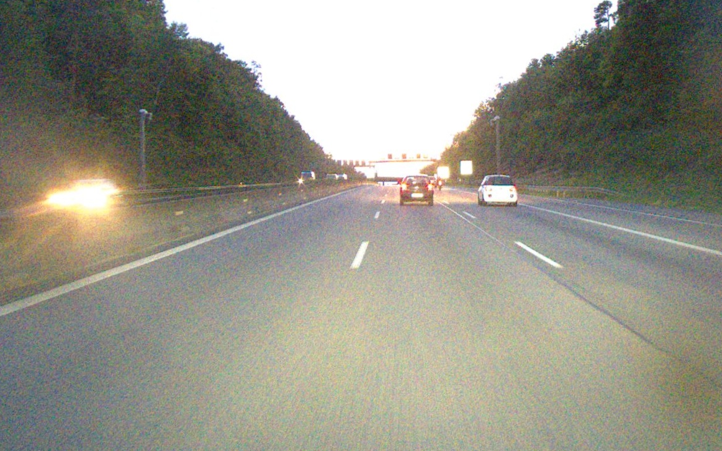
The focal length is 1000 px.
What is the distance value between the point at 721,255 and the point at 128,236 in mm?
11265

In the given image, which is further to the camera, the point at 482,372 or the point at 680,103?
the point at 680,103

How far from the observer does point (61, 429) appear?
6172 mm

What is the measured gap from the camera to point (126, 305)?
1177cm

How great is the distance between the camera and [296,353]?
8.66 metres

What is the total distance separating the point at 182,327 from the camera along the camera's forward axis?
10190mm

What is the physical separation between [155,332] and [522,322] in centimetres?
362

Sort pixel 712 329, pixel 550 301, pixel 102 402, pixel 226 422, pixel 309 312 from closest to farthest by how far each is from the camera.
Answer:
1. pixel 226 422
2. pixel 102 402
3. pixel 712 329
4. pixel 309 312
5. pixel 550 301

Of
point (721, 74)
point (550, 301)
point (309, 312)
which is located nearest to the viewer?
point (309, 312)

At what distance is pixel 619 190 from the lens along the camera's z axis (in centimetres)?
6065

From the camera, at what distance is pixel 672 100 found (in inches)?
3052

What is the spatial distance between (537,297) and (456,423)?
6459 millimetres

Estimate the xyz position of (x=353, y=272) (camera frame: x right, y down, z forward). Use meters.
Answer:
(-0.11, 0.68, 15.55)

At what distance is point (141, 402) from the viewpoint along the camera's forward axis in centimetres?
692

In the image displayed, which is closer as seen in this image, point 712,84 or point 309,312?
point 309,312

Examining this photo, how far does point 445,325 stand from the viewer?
10040mm

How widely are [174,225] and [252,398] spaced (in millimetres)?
16486

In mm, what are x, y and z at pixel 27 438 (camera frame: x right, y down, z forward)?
(-1917, 1163, 5996)

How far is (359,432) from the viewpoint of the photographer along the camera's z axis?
5987mm

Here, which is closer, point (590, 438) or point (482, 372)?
point (590, 438)

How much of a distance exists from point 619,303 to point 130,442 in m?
7.56

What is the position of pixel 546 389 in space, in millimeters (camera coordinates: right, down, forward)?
(1314, 1113, 7122)

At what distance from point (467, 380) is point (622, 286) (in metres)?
6.84
